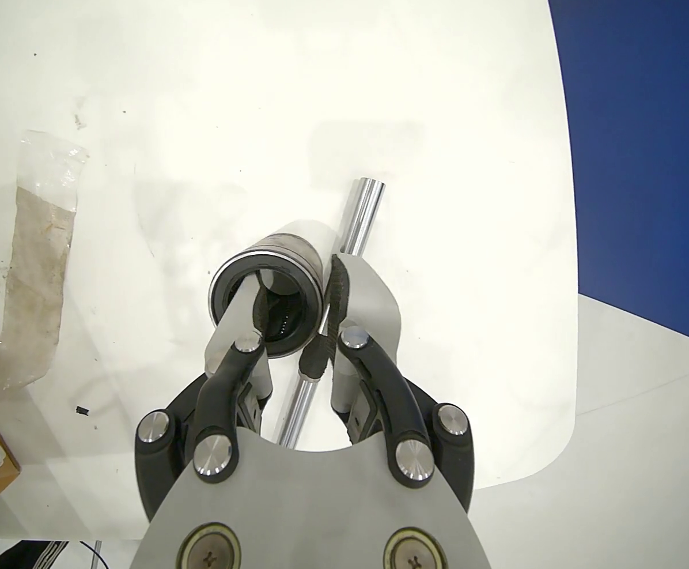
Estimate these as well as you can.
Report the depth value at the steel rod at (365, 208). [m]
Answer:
0.170 m
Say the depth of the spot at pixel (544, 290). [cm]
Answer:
20.2 cm
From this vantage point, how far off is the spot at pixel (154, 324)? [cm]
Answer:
19.0 cm
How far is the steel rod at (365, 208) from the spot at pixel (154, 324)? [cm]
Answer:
17.0 cm
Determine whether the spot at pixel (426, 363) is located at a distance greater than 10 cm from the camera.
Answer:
yes
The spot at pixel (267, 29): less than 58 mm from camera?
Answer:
no
